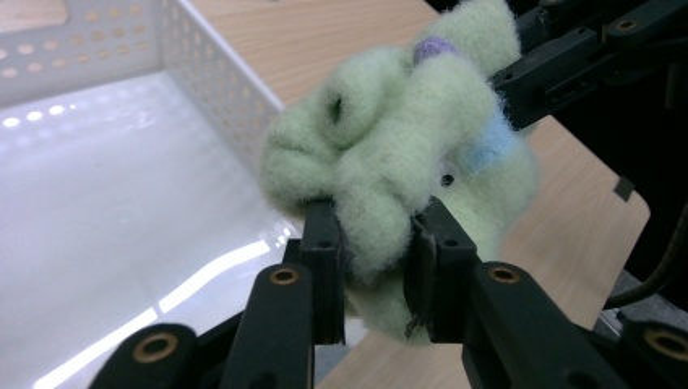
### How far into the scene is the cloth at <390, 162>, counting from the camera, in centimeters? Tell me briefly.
The depth of the cloth at <390, 162> is 8.2 centimeters.

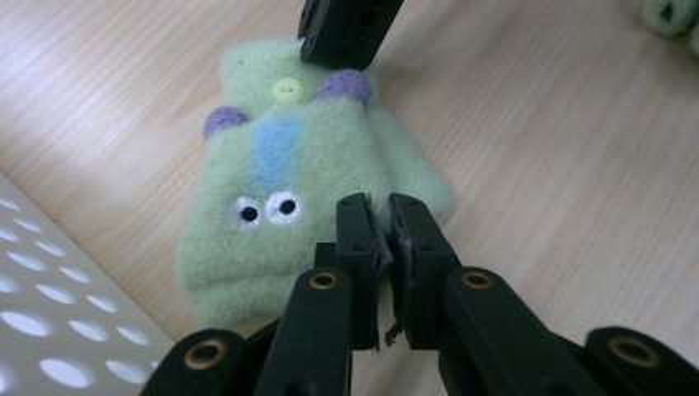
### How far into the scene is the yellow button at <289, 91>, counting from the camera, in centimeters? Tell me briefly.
The depth of the yellow button at <289, 91> is 12.9 centimeters.

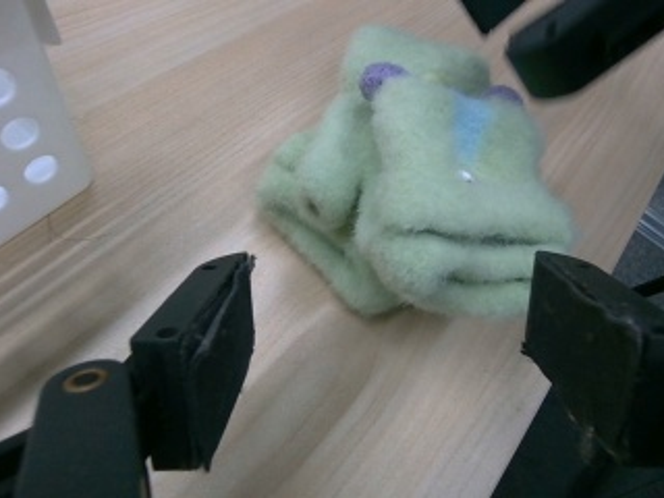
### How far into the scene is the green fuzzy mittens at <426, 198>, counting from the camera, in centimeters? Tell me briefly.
The depth of the green fuzzy mittens at <426, 198> is 11.3 centimeters.

